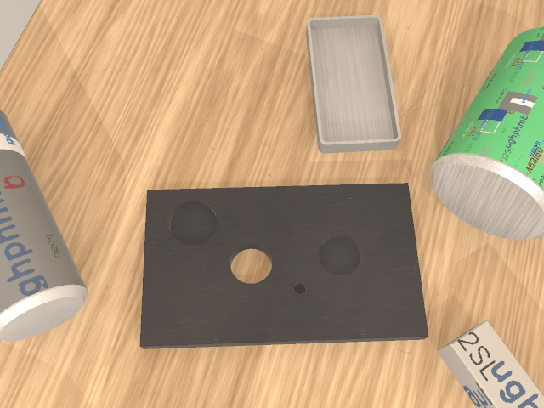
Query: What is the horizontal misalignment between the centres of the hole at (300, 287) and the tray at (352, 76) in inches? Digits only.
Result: 5.8
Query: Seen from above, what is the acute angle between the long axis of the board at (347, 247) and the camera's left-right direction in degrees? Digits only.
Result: 2
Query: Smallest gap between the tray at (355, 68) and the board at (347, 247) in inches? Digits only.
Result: 1.1
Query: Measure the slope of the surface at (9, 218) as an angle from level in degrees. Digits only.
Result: 23
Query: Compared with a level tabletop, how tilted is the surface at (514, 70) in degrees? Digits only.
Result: 45
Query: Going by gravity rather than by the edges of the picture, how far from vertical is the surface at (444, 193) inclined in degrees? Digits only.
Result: 0
